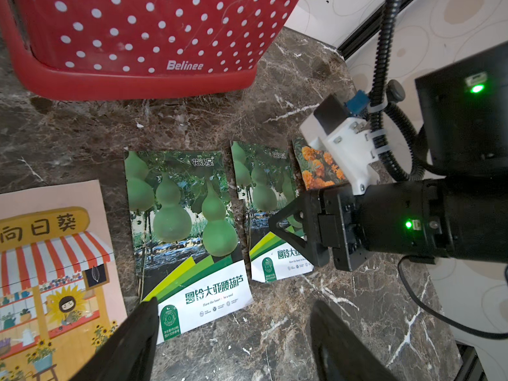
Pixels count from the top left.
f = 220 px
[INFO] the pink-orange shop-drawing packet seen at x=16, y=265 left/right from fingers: Left by 6.3 inches.
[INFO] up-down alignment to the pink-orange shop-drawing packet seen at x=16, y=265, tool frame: Down by 1.3 inches.
